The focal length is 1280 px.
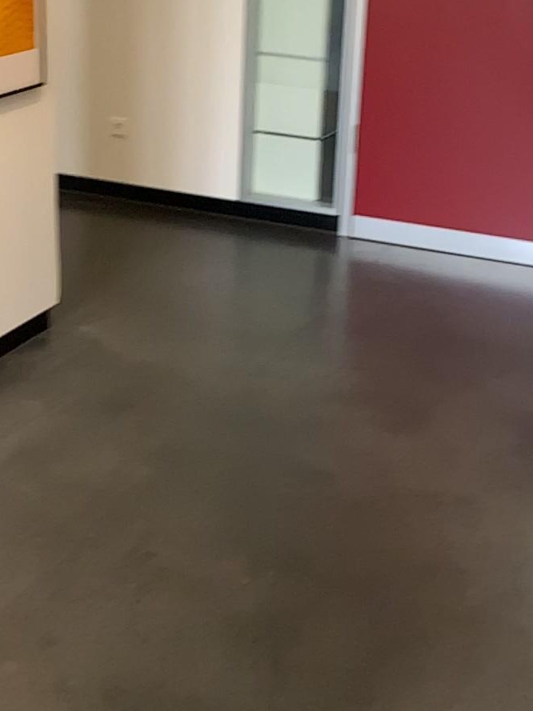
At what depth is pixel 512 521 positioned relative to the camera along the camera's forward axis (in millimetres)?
3263

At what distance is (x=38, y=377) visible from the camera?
12.7ft

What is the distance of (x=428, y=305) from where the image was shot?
4619 mm

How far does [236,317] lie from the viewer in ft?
14.4

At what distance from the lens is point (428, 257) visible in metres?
4.95

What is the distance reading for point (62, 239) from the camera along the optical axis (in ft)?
15.7

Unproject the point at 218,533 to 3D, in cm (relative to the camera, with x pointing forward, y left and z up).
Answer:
(314, 12, -42)

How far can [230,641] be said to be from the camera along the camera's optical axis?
274 centimetres

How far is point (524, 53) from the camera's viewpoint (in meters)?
4.84

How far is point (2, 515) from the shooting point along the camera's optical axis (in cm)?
317
